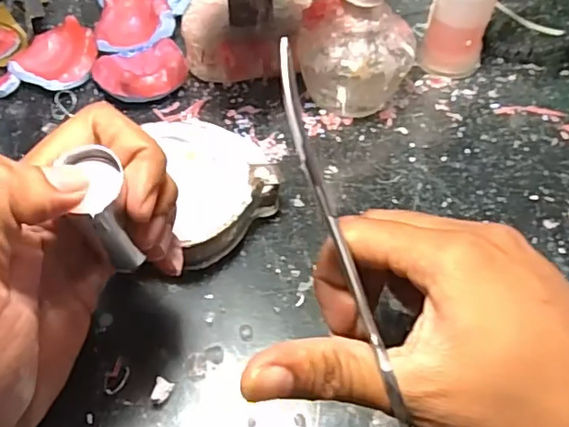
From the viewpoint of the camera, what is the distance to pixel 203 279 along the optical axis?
311 millimetres

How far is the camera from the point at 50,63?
403mm

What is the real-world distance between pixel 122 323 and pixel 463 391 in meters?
0.175

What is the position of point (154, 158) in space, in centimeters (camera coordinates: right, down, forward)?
(-4.8, -2.0, 19.8)

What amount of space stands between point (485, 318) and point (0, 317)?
0.153 m

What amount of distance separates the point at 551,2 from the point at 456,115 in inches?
6.77

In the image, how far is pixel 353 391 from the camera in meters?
0.188

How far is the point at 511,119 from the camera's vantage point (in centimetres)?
39.8

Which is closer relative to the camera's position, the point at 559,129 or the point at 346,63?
the point at 346,63

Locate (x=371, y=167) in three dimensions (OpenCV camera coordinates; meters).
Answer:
(0.054, -0.030, 0.368)

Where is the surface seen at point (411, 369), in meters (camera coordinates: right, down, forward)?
(0.040, 0.050, 0.193)

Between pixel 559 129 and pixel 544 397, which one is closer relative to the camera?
pixel 544 397

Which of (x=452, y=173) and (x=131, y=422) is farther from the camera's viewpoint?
(x=452, y=173)

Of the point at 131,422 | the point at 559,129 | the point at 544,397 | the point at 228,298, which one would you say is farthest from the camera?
the point at 559,129

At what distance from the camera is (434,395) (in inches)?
7.54

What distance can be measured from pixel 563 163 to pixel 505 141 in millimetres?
35

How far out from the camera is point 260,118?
0.390 meters

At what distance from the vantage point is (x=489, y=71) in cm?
43.2

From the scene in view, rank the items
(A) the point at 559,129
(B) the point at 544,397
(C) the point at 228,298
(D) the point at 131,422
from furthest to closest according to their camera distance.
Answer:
(A) the point at 559,129 > (C) the point at 228,298 > (D) the point at 131,422 > (B) the point at 544,397

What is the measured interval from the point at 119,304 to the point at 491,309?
189mm

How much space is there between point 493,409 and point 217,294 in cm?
15.6

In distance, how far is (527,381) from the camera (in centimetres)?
18.9

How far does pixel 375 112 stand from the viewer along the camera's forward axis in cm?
39.4
